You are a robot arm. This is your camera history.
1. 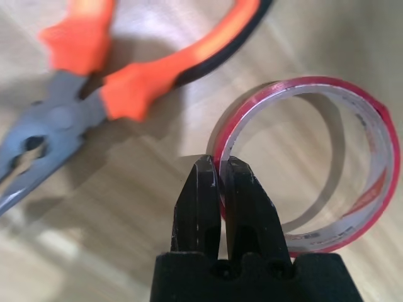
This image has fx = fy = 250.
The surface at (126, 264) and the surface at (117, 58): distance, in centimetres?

10.8 centimeters

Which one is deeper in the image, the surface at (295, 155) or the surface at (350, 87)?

the surface at (295, 155)

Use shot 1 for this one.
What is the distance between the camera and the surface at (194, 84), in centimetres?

12.6 centimeters

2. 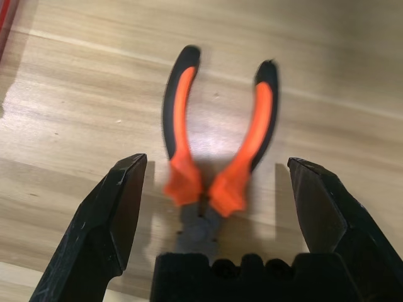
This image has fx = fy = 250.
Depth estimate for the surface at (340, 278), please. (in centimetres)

5.7 centimeters

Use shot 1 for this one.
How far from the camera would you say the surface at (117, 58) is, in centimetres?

11.7 centimeters

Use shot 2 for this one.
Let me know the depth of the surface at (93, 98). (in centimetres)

15.8 centimeters

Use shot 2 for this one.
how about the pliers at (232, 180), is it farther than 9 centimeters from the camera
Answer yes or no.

yes

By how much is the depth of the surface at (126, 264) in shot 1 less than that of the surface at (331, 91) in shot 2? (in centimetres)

2.2 centimeters

